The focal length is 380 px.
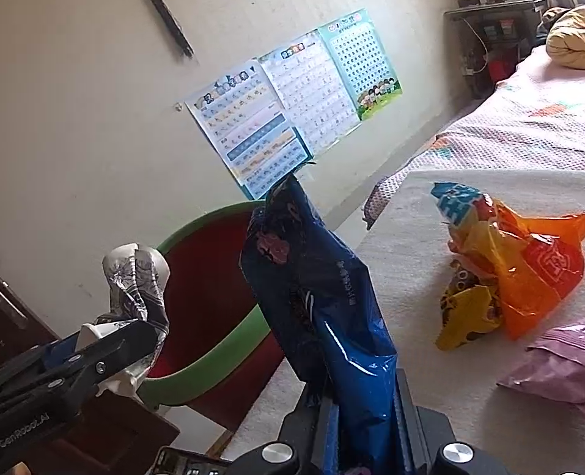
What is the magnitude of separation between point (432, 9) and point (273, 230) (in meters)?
2.77

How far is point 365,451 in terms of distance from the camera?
0.08 m

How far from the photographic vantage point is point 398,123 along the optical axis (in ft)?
7.11

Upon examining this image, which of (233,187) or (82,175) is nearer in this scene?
(82,175)

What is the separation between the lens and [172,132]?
146.8 cm

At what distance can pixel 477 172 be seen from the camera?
36.3 cm

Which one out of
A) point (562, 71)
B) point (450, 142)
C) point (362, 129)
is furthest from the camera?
point (362, 129)

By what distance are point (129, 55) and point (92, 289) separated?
936 millimetres

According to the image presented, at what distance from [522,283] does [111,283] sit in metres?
0.26

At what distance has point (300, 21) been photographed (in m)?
1.68

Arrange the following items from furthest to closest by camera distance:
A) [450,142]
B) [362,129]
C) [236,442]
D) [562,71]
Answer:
1. [362,129]
2. [562,71]
3. [450,142]
4. [236,442]

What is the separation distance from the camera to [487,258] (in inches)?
8.71

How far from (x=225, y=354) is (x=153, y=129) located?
137.4 cm

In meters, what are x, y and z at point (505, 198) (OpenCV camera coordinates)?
(0.197, -0.042, 0.311)

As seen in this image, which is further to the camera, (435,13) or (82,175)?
(435,13)

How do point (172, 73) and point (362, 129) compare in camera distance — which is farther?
point (362, 129)

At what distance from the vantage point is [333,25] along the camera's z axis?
178.5 cm

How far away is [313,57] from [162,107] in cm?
80.5

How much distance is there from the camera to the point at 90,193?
1.32m

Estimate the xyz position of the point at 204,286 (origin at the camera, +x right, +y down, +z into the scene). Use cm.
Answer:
(-11.7, 6.2, 48.6)

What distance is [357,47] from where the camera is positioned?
1898 millimetres

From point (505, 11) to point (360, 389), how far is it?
3033mm

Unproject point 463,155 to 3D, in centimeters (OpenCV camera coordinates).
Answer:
(49.6, -25.8, 102.1)
